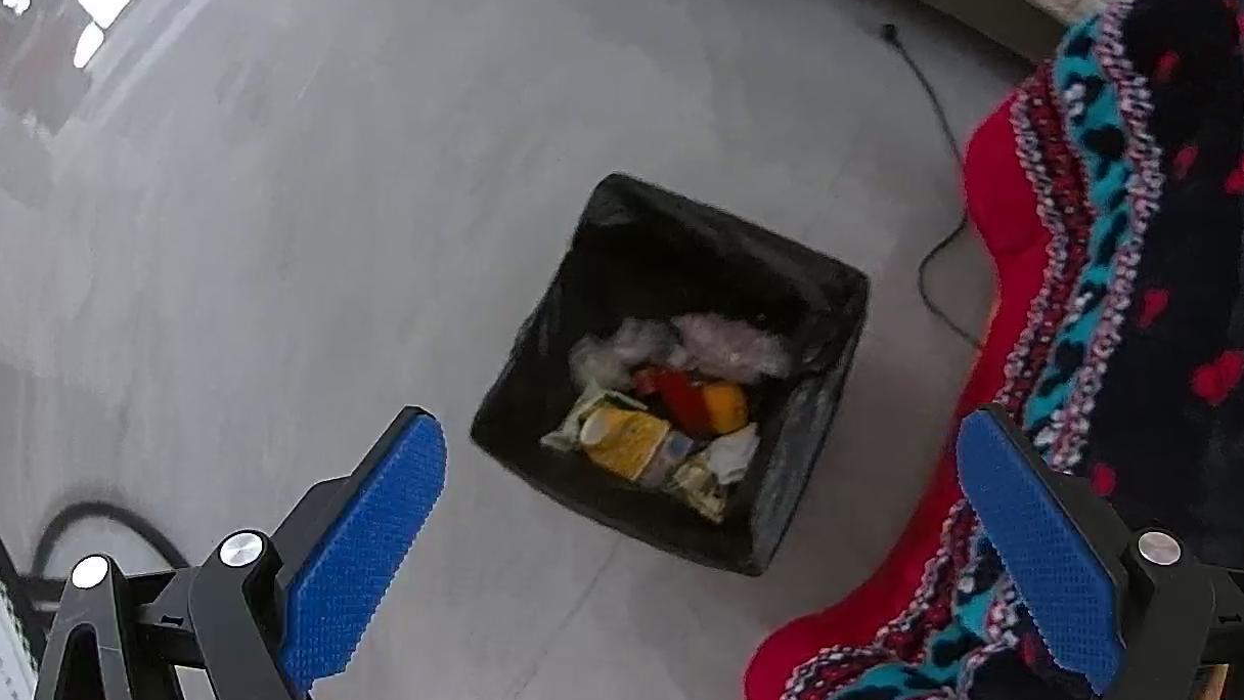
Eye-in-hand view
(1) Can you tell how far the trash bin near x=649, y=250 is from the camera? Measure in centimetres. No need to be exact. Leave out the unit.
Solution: 74
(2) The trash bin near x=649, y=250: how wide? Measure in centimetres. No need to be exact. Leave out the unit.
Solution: 32
